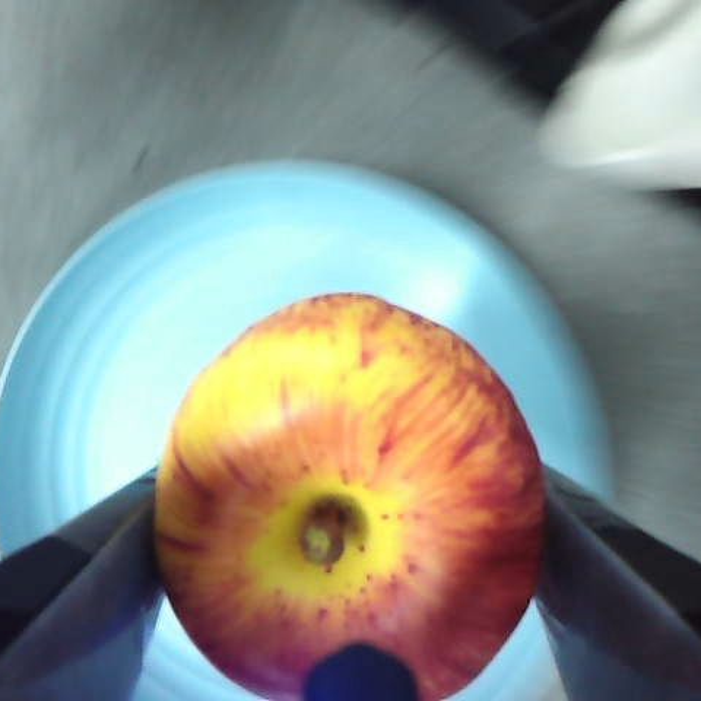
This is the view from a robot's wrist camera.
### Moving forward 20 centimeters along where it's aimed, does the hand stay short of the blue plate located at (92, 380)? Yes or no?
no

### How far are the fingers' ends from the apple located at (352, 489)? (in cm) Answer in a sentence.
The Euclidean distance from the gripper fingertips to the apple located at (352, 489) is 4.0 centimeters.

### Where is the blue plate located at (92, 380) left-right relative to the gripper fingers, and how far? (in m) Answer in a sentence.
To line the gripper up with the blue plate located at (92, 380), it needs to move 0.094 meters left.

